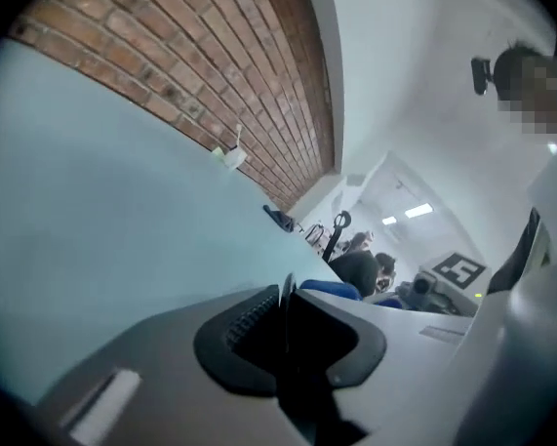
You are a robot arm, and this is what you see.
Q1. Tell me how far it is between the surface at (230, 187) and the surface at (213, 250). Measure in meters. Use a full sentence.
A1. A straight line from the surface at (230, 187) to the surface at (213, 250) would be 0.294 m long.

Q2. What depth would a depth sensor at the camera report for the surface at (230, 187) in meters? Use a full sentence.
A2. The estimated depth of the surface at (230, 187) from the camera is 0.439 m.

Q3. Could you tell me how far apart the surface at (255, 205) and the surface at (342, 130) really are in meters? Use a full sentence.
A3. A string stretched from the surface at (255, 205) to the surface at (342, 130) would measure 0.842 m.

